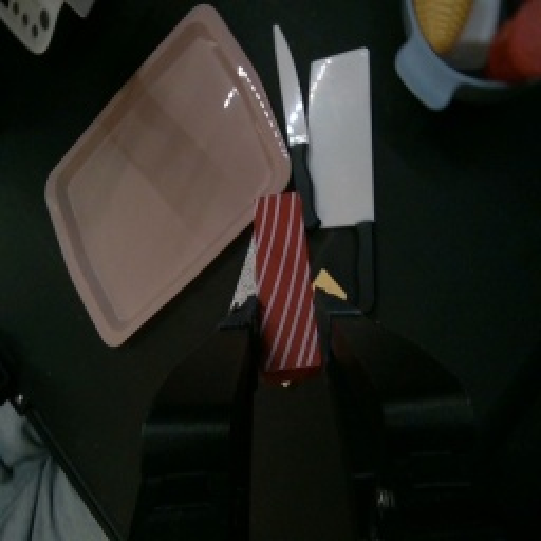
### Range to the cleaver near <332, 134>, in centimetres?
It's about 25.2 centimetres away.

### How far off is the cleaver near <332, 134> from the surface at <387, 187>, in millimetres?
Just about 51 millimetres.

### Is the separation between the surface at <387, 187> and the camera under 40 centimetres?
yes

